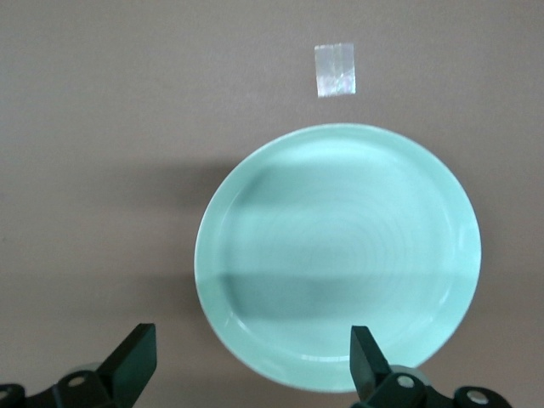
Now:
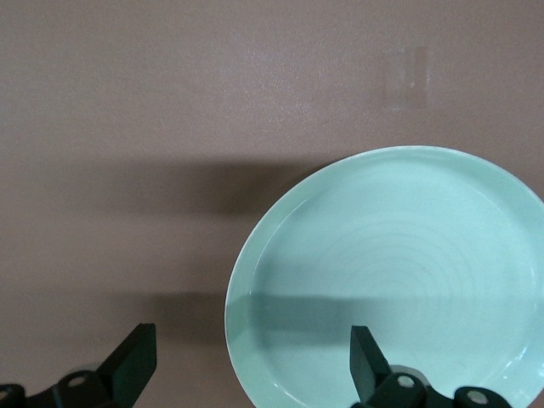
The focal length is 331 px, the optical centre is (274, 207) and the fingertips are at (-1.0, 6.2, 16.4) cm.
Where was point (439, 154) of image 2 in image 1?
[360, 130]
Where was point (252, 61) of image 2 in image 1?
[209, 60]
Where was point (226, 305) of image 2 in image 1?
[196, 282]
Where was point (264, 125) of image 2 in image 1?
[222, 112]
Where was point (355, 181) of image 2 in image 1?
[296, 158]
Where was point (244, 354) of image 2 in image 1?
[221, 321]
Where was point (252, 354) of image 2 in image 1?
[227, 321]
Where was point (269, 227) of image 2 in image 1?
[221, 208]
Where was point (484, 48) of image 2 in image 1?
[399, 43]
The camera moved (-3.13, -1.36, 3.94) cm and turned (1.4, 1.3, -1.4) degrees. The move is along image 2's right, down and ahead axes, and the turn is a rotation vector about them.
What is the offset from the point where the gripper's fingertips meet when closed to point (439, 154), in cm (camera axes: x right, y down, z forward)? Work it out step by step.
Same point in image 1: (360, 130)
Lens distortion: small
Without the rotation = (360, 130) rotated by (-1.4, -1.3, 1.4) degrees = (353, 141)
Parallax in x = 353 − 439 = -86 px
Pixels from centre = 353 − 274 = 79 px
Depth = (focal length × move right − pixels from centre × move ahead) ÷ parallax = (331 × (-3.13) − 79 × 3.94) ÷ (-86) = (-1036.03 − 311.26) ÷ (-86) = -1347.29 ÷ (-86) = 15.7 cm
Right of the camera = (x − centre x) × depth ÷ focal length = (439 − 274) × 15.7 ÷ 331 = 7.8 cm
Down from the camera = (y − centre y) × depth ÷ focal length = (154 − 207) × 15.7 ÷ 331 = -2.5 cm
From the fingertips = (right, down, depth) − fingertips = (7.8, -2.5, 15.7) − (-1.0, 6.2, 16.4) = (8.8, -8.7, -0.7) cm
Is that point where the fingertips would close? no
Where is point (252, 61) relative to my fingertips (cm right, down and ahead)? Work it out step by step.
Same point in image 1: (209, 60)
Lens distortion: small
Without the rotation = (209, 60) rotated by (-1.4, -1.3, 1.4) degrees = (205, 67)
Parallax in x = 205 − 252 = -47 px
Pixels from centre = 205 − 274 = -69 px
Depth = (focal length × move right − pixels from centre × move ahead) ÷ parallax = (331 × (-3.13) − (-69) × 3.94) ÷ (-47) = (-1036.03 − (-271.86)) ÷ (-47) = -764.17 ÷ (-47) = 16.3 cm
Right of the camera = (x − centre x) × depth ÷ focal length = (252 − 274) × 16.3 ÷ 331 = -1.1 cm
Down from the camera = (y − centre y) × depth ÷ focal length = (61 − 207) × 16.3 ÷ 331 = -7.2 cm
From the fingertips = (right, down, depth) − fingertips = (-1.1, -7.2, 16.3) − (-1.0, 6.2, 16.4) = (-0.1, -13.4, -0.1) cm
Is that point where the fingertips would close? no
